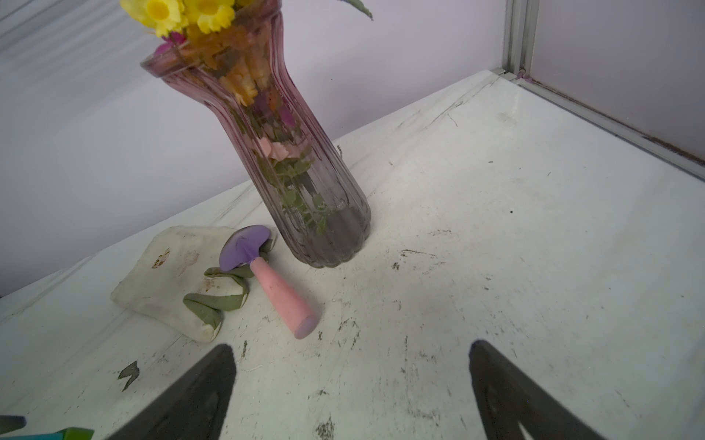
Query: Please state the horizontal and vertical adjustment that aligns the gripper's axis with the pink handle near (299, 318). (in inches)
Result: 1.6 to the left / 3.6 down
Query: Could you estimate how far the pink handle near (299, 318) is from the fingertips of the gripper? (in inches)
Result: 5.6
